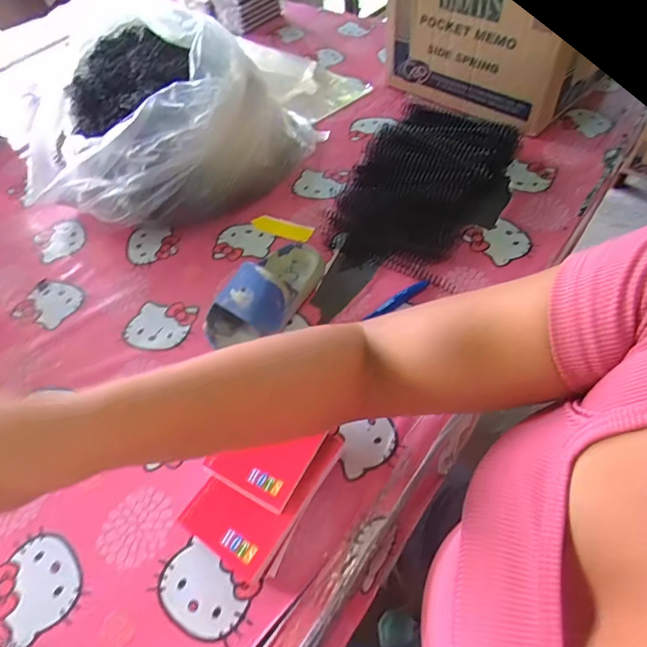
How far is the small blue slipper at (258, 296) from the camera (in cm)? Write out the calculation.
Edges: (303, 244), (216, 349)
Real size across the view ~ 15.8 cm
Size in the image = sqrt((303 - 216)**2 + (349 - 244)**2) = 136 px
Focal length ~ 470 px
Depth = focal length * real size / size in the image = 470 * 15.8 / 136 = 54.6 cm
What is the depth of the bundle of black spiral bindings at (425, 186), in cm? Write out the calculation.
Edges: (339, 194), (510, 194)
Real size across the view ~ 22.6 cm
Size in the image = 510 - 339 = 171 px
Depth = focal length * real size / size in the image = 470 * 22.6 / 171 = 62.1 cm
